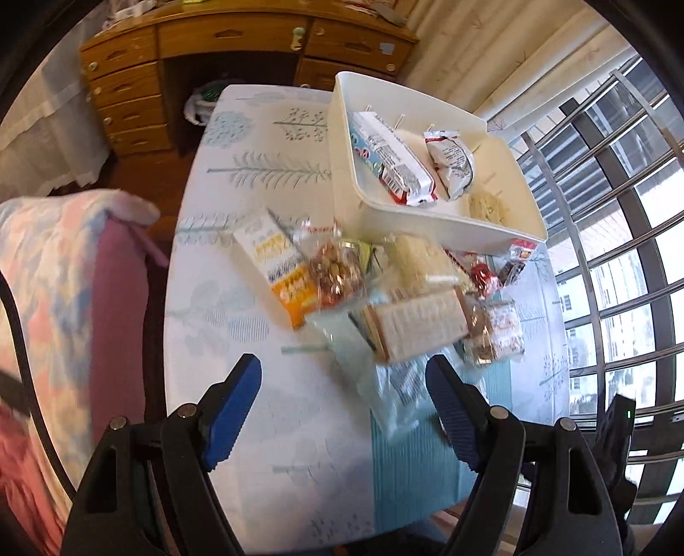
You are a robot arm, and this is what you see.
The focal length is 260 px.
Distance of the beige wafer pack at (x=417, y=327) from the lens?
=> approximately 23.9 centimeters
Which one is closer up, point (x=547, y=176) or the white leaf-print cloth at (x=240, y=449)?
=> the white leaf-print cloth at (x=240, y=449)
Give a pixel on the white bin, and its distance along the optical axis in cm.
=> (x=432, y=223), 24.4 centimeters
